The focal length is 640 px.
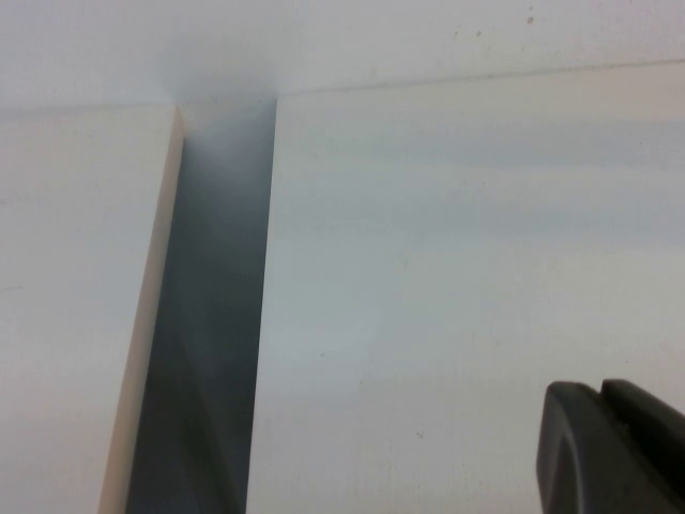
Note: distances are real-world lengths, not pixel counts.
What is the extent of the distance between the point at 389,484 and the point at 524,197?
0.239m

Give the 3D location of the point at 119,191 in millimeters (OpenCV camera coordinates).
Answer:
(-165, -56, 490)

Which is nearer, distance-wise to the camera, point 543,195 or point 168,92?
point 543,195

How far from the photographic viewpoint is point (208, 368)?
0.754 m

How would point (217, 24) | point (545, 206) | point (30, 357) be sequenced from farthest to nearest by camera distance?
point (217, 24) > point (545, 206) > point (30, 357)

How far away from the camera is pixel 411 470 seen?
0.931 ft

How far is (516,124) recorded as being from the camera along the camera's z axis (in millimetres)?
523

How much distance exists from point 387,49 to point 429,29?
0.040 metres

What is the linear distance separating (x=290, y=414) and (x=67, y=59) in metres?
0.427

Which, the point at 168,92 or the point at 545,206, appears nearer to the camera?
the point at 545,206

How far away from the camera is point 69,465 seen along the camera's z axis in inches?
11.88

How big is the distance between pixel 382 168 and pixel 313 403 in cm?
22.6

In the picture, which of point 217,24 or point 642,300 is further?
point 217,24

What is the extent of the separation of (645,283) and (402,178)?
0.182 metres

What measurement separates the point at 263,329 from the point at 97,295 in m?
0.113

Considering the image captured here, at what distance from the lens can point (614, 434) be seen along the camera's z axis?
9.1 cm

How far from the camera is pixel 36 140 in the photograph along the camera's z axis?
1.847ft

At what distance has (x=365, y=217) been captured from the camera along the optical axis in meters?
0.437

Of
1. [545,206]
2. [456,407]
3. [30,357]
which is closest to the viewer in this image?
[456,407]

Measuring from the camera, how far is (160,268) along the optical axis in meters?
0.442

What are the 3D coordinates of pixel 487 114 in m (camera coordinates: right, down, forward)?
(0.125, -0.127, 0.542)

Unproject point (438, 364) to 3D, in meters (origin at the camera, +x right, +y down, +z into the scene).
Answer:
(0.051, 0.051, 0.330)

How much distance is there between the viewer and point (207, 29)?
1.853 feet
